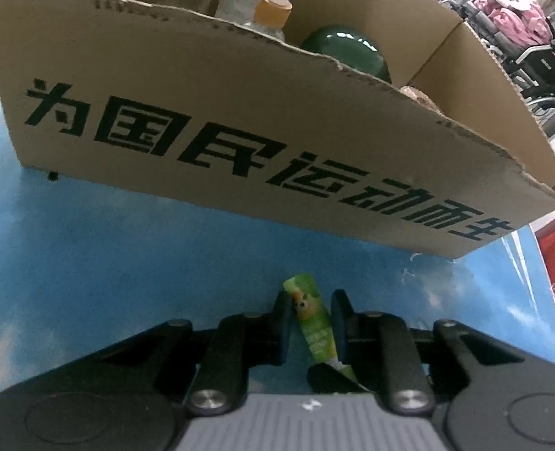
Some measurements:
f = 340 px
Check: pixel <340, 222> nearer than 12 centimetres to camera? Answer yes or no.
no

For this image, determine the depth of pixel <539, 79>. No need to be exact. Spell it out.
one hundred three centimetres

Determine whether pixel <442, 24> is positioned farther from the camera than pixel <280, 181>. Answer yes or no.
yes

